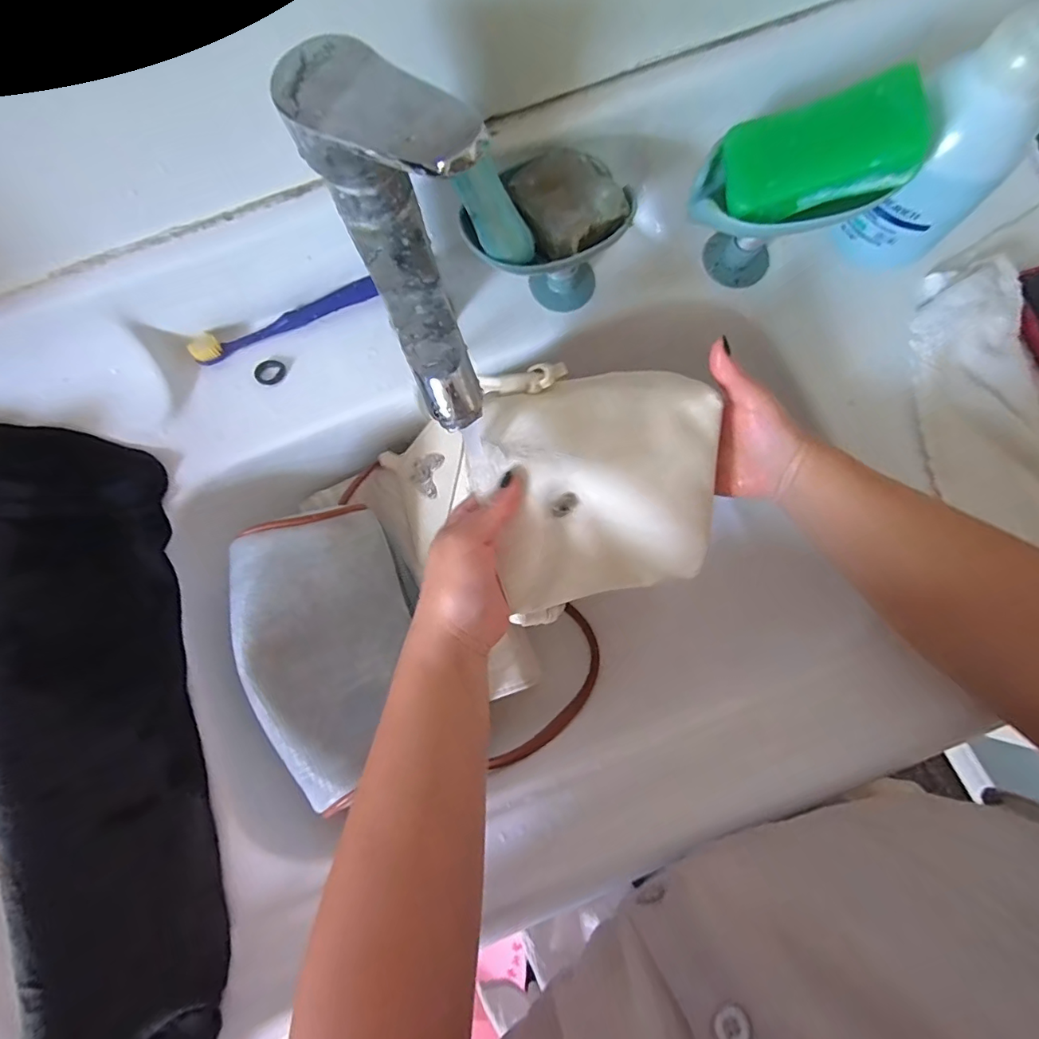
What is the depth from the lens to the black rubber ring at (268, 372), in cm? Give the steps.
Edges: (253, 372), (287, 372)
Actual size parallel to the image plane ≈ 2.5 cm
Apparent size = 287 - 253 = 34 px
Focal length ≈ 510 px
Depth = focal length * actual size / apparent size = 510 * 2.5 / 34 = 37.5 cm
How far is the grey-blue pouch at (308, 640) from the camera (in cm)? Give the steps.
Edges: (266, 522), (343, 807)
Actual size parallel to the image plane ≈ 20.5 cm
Apparent size = sqrt((343 - 266)^2 + (807 - 522)^2) = 295 px
Depth = focal length * actual size / apparent size = 510 * 20.5 / 295 = 35.4 cm
